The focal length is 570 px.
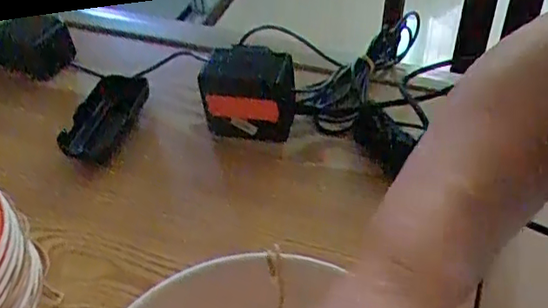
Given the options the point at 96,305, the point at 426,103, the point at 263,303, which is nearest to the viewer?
the point at 263,303

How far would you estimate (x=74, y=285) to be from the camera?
17.24 inches

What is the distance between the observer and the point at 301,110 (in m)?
0.532

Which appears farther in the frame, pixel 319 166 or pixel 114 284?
pixel 319 166

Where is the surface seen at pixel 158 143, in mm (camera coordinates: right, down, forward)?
(-114, -11, 567)

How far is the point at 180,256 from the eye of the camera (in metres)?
0.447

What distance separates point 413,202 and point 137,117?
0.290 meters

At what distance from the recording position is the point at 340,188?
497mm

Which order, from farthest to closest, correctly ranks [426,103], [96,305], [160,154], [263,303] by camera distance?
[160,154] → [426,103] → [96,305] → [263,303]

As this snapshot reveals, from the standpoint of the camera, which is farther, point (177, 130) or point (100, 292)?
point (177, 130)

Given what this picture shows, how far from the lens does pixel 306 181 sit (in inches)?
20.09

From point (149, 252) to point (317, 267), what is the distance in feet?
0.720

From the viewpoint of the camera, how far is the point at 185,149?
56.0cm

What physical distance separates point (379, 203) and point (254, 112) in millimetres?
138

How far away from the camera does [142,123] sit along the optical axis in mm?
576

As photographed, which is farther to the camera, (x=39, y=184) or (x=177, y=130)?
(x=177, y=130)

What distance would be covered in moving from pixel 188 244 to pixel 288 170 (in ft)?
0.375

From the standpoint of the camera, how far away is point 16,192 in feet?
1.650

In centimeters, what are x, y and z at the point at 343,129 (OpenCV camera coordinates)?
(6.4, -2.3, 53.0)

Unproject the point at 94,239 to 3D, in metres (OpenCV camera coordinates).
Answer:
(-0.148, 0.071, 0.471)

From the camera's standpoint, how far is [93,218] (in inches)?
19.19

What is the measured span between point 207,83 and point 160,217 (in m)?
0.130

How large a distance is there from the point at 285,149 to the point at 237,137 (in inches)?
2.10
